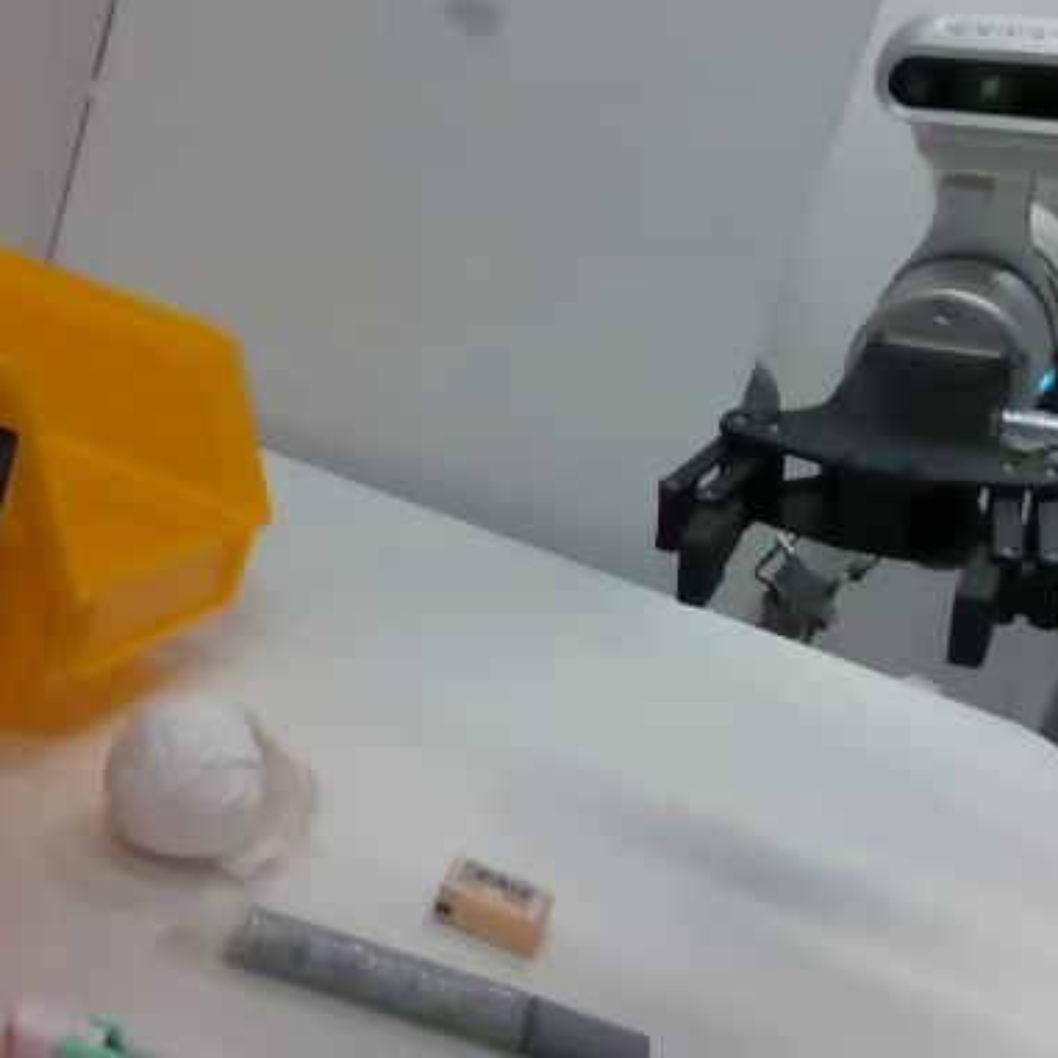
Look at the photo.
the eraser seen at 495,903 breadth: 0.019 m
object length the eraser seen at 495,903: 0.032 m
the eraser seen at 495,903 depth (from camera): 0.497 m
